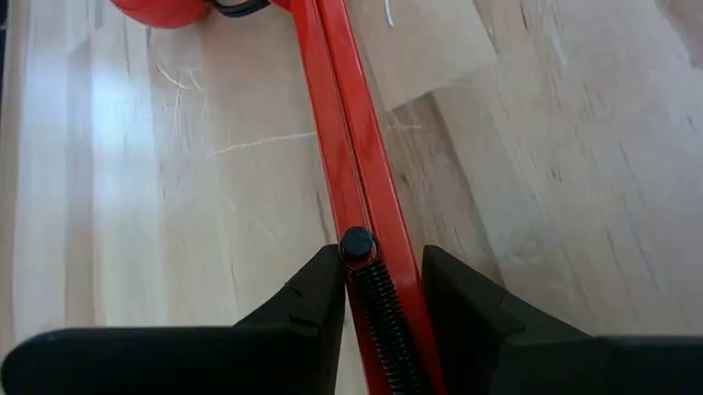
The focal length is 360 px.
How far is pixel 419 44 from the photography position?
140mm

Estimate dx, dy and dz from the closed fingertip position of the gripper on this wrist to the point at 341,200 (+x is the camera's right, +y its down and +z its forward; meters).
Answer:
(-0.014, -0.019, 0.002)

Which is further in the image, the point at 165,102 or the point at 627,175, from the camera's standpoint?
the point at 165,102

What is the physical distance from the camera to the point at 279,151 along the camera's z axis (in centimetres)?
16.3

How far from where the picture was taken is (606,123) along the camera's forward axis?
0.11 meters

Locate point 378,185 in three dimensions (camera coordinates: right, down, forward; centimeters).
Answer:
(0.7, -0.5, 10.8)

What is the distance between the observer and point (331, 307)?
0.223ft

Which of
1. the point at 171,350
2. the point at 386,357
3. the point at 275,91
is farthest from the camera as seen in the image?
the point at 275,91

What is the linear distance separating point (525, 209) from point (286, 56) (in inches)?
5.09

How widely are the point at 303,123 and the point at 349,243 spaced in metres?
0.08

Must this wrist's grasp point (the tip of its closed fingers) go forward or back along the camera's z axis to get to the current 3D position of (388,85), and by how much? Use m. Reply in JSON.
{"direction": "forward", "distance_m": 0.032}

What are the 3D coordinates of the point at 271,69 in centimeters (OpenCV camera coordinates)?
(-4.1, -6.5, 17.5)

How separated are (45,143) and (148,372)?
304 mm

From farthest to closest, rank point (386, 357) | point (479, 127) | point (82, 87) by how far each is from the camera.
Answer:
point (82, 87) → point (479, 127) → point (386, 357)

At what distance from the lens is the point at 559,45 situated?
0.12 meters

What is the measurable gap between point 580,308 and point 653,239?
0.089 feet

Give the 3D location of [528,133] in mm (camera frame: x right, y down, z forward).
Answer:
(57, -22, 115)

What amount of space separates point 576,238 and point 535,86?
0.168ft

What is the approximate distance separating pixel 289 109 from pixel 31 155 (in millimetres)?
231

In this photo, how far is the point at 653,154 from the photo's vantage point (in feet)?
0.33

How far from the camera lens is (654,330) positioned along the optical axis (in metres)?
0.09

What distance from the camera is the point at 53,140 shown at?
0.25 m

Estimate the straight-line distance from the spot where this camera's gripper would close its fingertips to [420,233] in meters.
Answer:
0.02

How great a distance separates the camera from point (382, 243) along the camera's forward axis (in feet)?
0.34

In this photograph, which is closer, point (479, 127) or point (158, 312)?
point (479, 127)

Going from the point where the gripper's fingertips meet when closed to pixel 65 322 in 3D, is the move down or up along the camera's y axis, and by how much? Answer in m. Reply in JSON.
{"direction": "down", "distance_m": 0.054}

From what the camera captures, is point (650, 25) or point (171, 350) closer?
point (171, 350)
